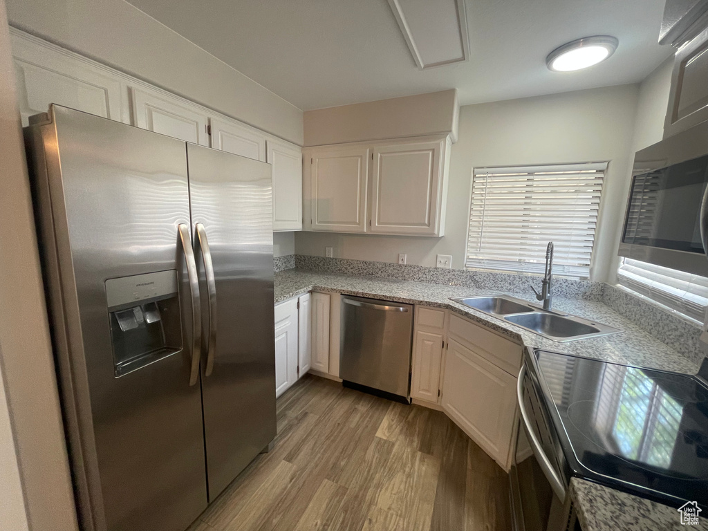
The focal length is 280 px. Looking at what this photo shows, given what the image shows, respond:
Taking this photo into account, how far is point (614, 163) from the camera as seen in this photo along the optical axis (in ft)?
6.49

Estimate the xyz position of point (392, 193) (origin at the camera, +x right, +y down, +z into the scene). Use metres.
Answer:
(0.32, -0.60, 2.37)

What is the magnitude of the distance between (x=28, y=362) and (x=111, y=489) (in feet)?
1.66

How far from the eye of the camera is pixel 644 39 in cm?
143

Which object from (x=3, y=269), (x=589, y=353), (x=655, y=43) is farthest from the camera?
(x=655, y=43)

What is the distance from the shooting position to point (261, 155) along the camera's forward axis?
2.17 meters

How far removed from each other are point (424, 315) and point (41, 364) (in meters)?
1.90

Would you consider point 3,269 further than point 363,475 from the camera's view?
No

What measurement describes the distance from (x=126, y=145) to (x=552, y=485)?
1.57m

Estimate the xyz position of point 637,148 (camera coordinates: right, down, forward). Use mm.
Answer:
(1832, -758, 1837)

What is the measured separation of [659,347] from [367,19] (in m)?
2.07

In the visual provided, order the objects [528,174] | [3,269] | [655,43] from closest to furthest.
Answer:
1. [3,269]
2. [655,43]
3. [528,174]

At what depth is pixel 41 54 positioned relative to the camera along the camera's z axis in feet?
3.58

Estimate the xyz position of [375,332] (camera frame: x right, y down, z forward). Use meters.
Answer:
(0.17, 0.53, 2.21)

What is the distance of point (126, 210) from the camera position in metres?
0.94

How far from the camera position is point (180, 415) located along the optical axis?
3.88ft

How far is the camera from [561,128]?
6.79 ft

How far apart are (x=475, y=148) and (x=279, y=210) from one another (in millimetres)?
1701

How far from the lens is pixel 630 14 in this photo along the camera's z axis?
126 centimetres

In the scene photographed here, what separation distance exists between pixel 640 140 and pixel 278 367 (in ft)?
9.31

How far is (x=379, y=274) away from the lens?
9.05 ft

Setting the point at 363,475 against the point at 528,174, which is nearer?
the point at 363,475
